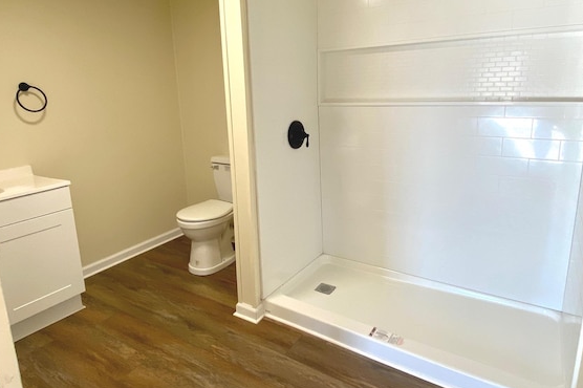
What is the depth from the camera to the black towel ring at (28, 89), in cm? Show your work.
Opposite edges: (14, 97), (47, 98)
Real size parallel to the image plane ≈ 21.0 cm
Size in the image = √((47 - 14)² + (98 - 97)²) = 33 px
Focal length ≈ 380 px
Distance = focal length · real size / size in the image = 380 · 21.0 / 33 = 241.8 cm
